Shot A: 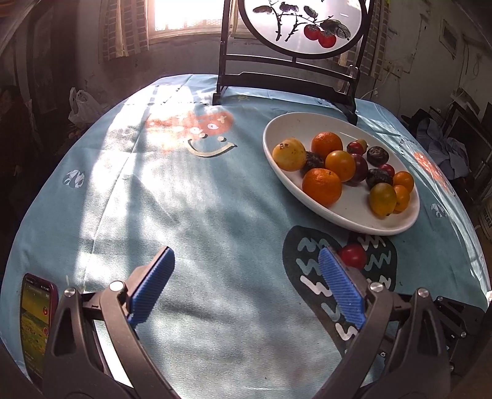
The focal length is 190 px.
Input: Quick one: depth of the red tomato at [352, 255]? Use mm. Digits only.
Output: 148
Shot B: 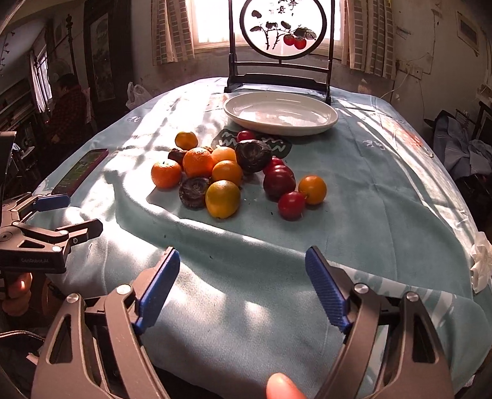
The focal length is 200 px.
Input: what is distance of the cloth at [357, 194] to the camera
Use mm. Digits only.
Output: 241
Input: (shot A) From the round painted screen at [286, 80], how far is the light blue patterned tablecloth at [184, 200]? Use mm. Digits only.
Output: 394
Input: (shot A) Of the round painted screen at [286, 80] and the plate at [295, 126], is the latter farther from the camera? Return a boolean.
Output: False
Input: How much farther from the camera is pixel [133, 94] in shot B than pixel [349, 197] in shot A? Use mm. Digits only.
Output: 843
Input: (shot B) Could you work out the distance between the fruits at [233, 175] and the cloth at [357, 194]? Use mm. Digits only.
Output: 172
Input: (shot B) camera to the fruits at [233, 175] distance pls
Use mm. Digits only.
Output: 237
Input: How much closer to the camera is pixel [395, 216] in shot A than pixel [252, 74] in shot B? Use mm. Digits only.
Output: 411
